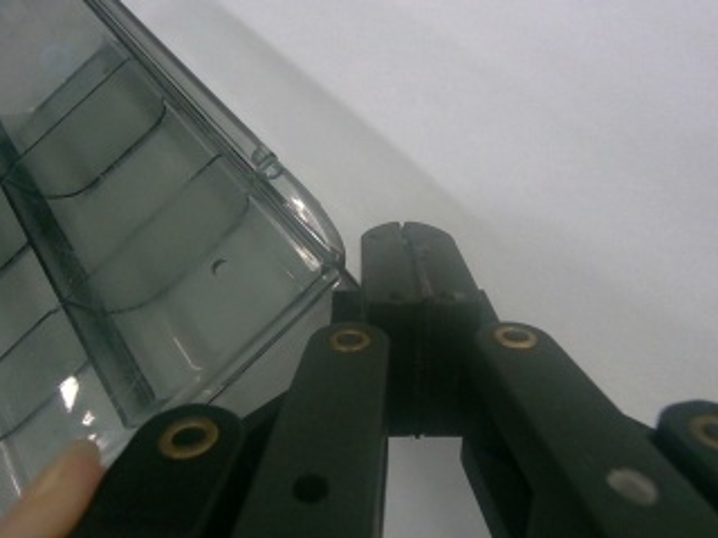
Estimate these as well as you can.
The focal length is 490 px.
- Which is farther from the spot the photo was taken from, the box near x=117, y=245 or the spot at x=66, y=429?
- the box near x=117, y=245
- What's the range from the camera to the spot at x=591, y=337?
- ~11.5 cm
- How far is the box near x=117, y=245 away from the spot at x=66, y=429?
- ~6.1 cm
- Give an estimate of the distance between the spot at x=636, y=68 and the spot at x=443, y=36.
- ~6.0 cm
- Camera-to-spot at x=508, y=395 range?
- ~6.2 cm
- Depth to the spot at x=207, y=214, please.
- ~16.3 cm
- Give me the depth of the spot at x=443, y=36.
- ~16.0 cm
